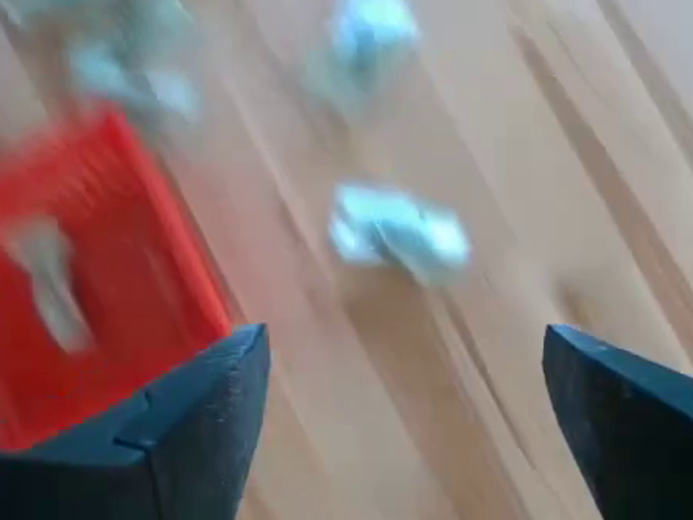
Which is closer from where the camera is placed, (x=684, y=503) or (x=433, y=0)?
(x=684, y=503)

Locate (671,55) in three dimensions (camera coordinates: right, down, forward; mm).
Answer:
(153, -96, 230)

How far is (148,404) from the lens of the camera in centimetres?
7.1

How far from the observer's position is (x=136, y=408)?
2.75 inches

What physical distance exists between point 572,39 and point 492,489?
0.712ft

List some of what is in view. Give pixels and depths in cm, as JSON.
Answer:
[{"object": "basket", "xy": [30, 287], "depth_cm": 25.2}]

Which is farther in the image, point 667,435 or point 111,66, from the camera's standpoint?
point 111,66

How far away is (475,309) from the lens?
0.784 ft

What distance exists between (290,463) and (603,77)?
0.238 meters

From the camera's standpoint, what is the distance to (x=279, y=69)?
24.7 centimetres

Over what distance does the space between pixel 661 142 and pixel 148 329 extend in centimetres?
26.0

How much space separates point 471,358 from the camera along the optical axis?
23.9 centimetres

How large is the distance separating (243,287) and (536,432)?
6.14 inches

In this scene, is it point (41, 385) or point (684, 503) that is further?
point (41, 385)

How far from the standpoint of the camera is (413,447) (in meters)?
0.241

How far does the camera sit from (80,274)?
25.1 cm

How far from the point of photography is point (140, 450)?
0.194 feet

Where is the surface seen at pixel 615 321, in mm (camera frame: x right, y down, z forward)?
(127, 29, 233)
